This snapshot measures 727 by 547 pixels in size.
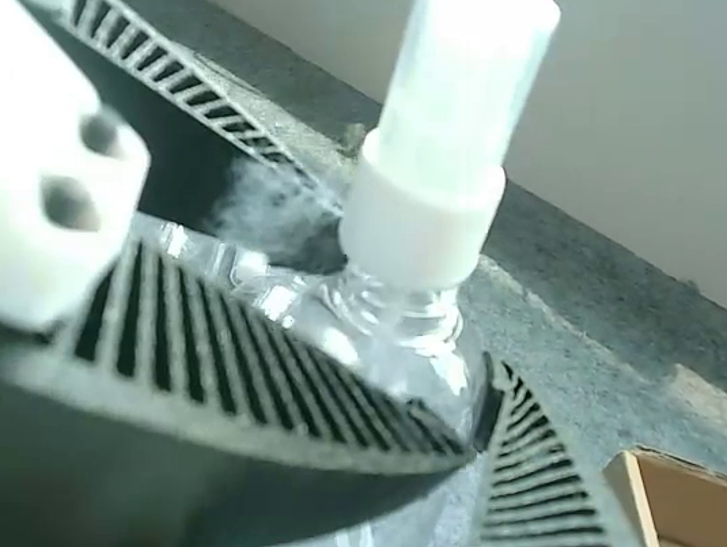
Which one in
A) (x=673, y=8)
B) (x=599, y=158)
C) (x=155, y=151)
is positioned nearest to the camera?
(x=155, y=151)

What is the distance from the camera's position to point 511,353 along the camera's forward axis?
32.0 cm

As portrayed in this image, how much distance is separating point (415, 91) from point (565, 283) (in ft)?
1.095

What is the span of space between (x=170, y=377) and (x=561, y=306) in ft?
1.102

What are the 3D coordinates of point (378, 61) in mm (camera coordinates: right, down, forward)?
(12, -173, 497)

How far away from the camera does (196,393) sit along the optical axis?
62 millimetres

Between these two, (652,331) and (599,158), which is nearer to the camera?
(652,331)

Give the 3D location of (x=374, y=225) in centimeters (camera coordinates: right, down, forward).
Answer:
(0.2, -0.7, 8.8)

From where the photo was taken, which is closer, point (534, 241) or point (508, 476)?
point (508, 476)

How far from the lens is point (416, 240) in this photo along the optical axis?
86 mm

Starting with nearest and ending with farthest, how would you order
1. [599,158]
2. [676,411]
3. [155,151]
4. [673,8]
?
[155,151], [676,411], [673,8], [599,158]

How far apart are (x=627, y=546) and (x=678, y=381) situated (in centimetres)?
30.2

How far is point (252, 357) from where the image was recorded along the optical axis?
0.237 feet

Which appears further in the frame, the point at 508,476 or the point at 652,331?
the point at 652,331

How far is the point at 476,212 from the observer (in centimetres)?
8.4

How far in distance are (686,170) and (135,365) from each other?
428 mm

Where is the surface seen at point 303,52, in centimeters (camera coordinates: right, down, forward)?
(-5.2, -19.3, 53.0)

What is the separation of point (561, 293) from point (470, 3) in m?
0.330

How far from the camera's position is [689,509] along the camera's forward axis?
0.247 metres

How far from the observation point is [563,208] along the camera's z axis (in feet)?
1.511

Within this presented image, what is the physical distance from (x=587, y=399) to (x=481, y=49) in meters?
0.275

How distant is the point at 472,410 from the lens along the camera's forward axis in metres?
0.111

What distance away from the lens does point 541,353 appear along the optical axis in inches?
12.92
